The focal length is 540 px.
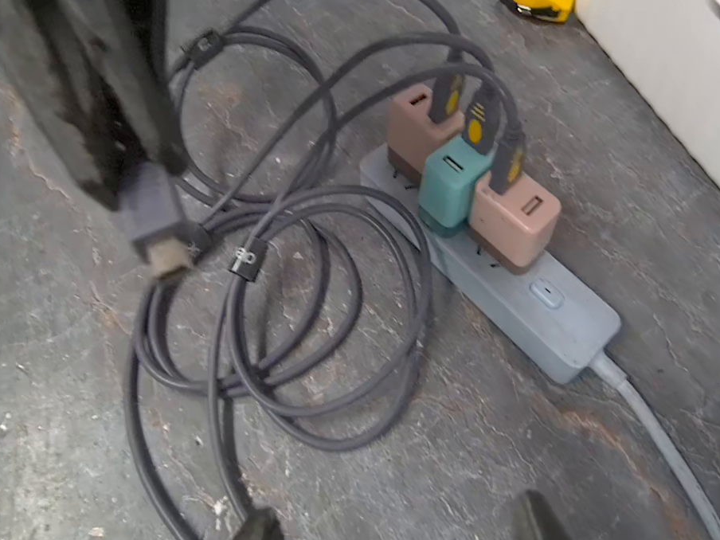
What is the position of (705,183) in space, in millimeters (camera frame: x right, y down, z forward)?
(244, -57, 363)

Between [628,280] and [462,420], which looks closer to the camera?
[462,420]

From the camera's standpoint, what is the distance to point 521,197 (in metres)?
0.26

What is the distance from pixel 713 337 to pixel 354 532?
0.751 ft

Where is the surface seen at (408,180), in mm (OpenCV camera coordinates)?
(30, -52, 328)

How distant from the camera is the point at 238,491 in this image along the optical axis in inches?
10.51

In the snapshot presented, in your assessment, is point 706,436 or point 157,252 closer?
point 157,252

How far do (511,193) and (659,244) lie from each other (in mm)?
141

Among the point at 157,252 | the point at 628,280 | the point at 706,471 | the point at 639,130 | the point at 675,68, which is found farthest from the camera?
the point at 639,130

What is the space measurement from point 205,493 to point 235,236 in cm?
14.3

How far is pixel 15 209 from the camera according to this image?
0.35 meters

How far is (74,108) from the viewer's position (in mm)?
98

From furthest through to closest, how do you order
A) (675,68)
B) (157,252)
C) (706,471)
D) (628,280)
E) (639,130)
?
1. (639,130)
2. (675,68)
3. (628,280)
4. (706,471)
5. (157,252)

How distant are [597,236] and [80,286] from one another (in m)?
0.32

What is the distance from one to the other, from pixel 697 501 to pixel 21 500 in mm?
324

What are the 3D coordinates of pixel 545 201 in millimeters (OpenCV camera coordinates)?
(94, -32, 263)

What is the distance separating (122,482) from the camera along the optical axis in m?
0.27

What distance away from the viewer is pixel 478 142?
0.27 m

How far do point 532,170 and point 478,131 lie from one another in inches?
4.75

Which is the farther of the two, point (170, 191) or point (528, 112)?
point (528, 112)

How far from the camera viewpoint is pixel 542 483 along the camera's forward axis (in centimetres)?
26.7

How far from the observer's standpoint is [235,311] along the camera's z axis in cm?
29.0

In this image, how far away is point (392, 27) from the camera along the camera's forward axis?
45.3 centimetres
